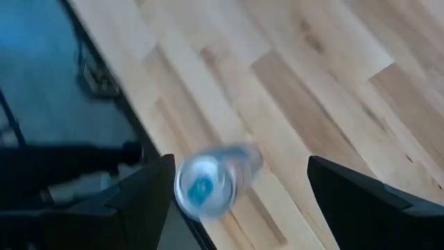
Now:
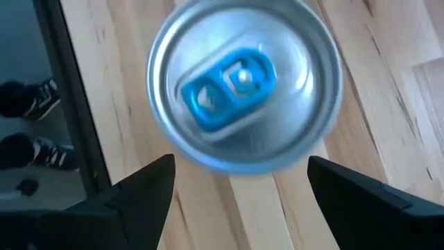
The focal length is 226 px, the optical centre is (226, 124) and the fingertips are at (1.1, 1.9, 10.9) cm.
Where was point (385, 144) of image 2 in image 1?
[362, 146]
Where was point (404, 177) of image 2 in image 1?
[386, 166]
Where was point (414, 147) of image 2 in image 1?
[389, 141]
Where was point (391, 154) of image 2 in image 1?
[370, 152]
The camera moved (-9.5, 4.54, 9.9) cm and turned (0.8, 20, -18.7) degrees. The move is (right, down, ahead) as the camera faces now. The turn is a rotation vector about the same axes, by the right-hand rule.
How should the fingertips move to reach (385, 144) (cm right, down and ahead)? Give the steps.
In image 1: (362, 146)
Lens distortion: small
With the camera's turn undone = (362, 146) rotated by (-0.8, -20, 18.7) degrees = (259, 172)
Shift in x = 259 - 385 = -126 px
Pixels from centre = 259 - 226 = 33 px
Depth = (focal length × move right - pixels from centre × move ahead) / shift = (226 × (-9.5) - 33 × 9.9) / (-126) = (-2147 - 326.7) / (-126) = -2473.7 / (-126) = 19.6 cm
Right of the camera = (x - centre x) × depth / focal length = (385 - 226) × 19.6 / 226 = 13.8 cm
Down from the camera = (y - centre y) × depth / focal length = (144 - 124) × 19.6 / 226 = 1.7 cm
From the fingertips = (right, down, depth) - fingertips = (13.8, 1.7, 19.6) - (1.1, 1.9, 10.9) = (12.7, -0.2, 8.7) cm
If I closed now, would that point be between the fingertips? no
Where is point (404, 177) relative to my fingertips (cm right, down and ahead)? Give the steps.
In image 1: (386, 166)
Lens distortion: small
With the camera's turn undone = (386, 166) rotated by (-0.8, -20, 18.7) degrees = (271, 193)
Shift in x = 271 - 404 = -133 px
Pixels from centre = 271 - 226 = 45 px
Depth = (focal length × move right - pixels from centre × move ahead) / shift = (226 × (-9.5) - 45 × 9.9) / (-133) = (-2147 - 445.5) / (-133) = -2592.5 / (-133) = 19.5 cm
Right of the camera = (x - centre x) × depth / focal length = (404 - 226) × 19.5 / 226 = 15.4 cm
Down from the camera = (y - centre y) × depth / focal length = (177 - 124) × 19.5 / 226 = 4.6 cm
From the fingertips = (right, down, depth) - fingertips = (15.4, 4.6, 19.5) - (1.1, 1.9, 10.9) = (14.3, 2.7, 8.6) cm
If I closed now, would that point be between the fingertips? no
